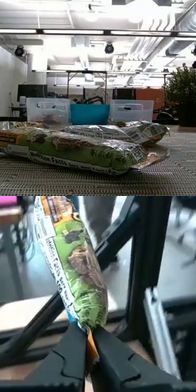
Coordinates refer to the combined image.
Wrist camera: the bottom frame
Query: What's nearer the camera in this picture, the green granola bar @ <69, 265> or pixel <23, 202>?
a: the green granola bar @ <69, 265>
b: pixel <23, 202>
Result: a: the green granola bar @ <69, 265>
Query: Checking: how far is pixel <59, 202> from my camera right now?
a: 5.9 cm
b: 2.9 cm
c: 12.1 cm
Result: c: 12.1 cm
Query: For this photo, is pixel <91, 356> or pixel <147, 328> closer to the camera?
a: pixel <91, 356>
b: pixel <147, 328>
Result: a: pixel <91, 356>
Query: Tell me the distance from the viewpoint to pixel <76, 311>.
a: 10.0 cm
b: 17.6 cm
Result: a: 10.0 cm
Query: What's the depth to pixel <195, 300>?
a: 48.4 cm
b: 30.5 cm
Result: a: 48.4 cm
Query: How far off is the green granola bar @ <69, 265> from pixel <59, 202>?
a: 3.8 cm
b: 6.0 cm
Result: a: 3.8 cm
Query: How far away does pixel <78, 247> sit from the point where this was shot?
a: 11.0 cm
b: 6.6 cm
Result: a: 11.0 cm
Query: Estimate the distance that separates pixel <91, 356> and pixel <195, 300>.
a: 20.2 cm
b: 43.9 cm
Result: b: 43.9 cm
